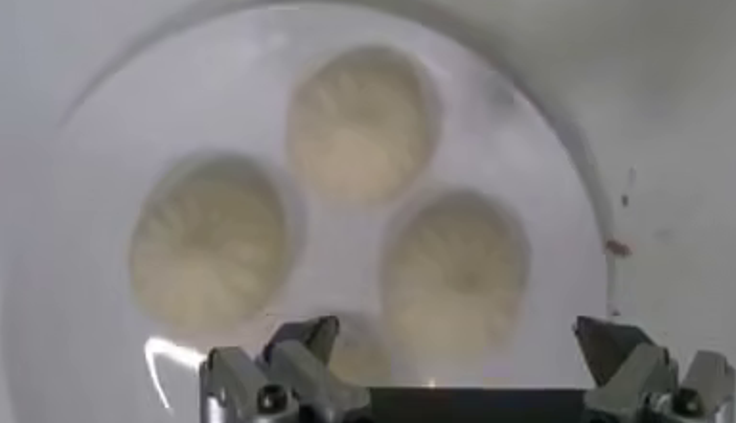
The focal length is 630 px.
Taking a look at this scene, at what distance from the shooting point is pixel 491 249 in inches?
13.78

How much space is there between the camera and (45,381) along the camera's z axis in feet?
1.155

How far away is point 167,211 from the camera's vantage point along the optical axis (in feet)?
1.149

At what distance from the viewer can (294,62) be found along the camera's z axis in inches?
13.49

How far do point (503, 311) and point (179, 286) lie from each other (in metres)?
0.178

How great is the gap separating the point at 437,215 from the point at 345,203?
5.2 cm

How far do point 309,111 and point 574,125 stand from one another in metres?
0.151

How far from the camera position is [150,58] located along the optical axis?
13.46 inches

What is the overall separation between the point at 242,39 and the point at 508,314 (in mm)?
210

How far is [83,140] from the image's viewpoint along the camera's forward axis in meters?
0.346

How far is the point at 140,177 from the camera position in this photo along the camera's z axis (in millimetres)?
350

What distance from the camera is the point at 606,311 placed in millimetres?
350

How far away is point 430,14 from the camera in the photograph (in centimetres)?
35.1

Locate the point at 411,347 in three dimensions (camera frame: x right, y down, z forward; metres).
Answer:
(0.025, 0.075, 0.352)

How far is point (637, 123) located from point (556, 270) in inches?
3.90

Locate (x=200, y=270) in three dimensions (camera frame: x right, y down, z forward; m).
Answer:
(-0.090, 0.032, 0.351)

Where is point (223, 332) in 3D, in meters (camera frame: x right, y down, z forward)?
(-0.077, 0.065, 0.352)

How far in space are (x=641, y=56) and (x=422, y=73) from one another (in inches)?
5.20
